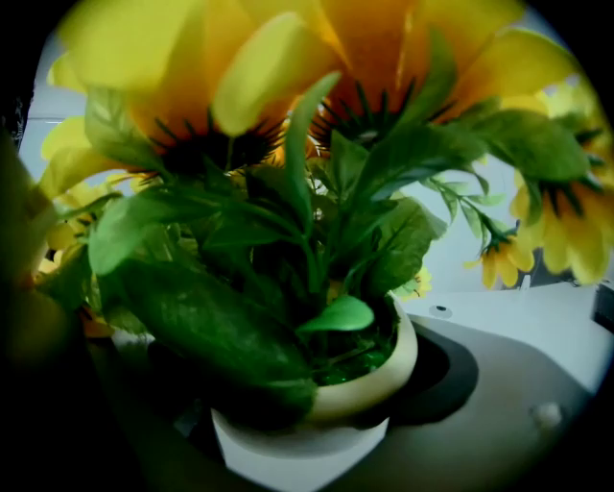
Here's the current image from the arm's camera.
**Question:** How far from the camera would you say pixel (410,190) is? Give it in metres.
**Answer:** 0.426 metres

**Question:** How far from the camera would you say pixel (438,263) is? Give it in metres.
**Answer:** 0.409 metres

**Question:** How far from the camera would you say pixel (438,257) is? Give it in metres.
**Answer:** 0.408 metres

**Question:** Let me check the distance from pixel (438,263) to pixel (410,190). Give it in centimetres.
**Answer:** 28.3 centimetres

